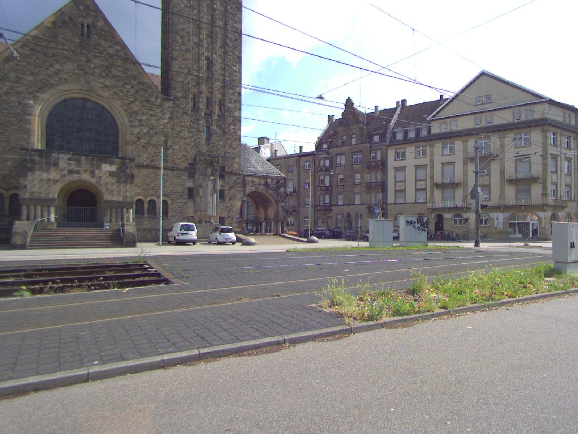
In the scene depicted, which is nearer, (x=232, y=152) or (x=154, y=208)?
(x=154, y=208)

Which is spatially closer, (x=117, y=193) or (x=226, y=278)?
(x=226, y=278)

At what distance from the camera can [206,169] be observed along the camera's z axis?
1411 inches

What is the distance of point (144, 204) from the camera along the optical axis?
111 ft

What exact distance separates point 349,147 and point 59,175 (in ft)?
158

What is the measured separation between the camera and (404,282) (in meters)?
7.79

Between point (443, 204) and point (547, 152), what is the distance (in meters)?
15.2

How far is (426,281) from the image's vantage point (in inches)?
299

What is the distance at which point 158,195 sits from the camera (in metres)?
34.2

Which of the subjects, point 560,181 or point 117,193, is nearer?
point 117,193

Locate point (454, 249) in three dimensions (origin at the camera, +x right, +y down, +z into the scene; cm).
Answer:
(907, 173, 1902)

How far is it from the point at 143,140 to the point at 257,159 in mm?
11848

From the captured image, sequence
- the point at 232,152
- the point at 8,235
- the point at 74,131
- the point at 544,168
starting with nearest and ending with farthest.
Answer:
the point at 8,235, the point at 74,131, the point at 232,152, the point at 544,168

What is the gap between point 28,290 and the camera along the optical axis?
8.00 meters

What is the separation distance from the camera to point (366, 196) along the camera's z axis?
62974mm

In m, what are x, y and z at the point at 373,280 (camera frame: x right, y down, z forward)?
(2.03, 1.46, 8.39)

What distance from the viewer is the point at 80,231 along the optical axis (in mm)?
27260

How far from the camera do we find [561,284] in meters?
7.53

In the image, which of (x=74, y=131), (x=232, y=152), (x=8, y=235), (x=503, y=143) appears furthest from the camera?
(x=503, y=143)

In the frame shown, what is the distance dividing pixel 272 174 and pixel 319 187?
2941 centimetres

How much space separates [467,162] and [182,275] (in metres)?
53.8

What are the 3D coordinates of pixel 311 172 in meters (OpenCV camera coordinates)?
(4.58, -8.48, 70.36)

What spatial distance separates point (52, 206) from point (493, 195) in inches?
2094
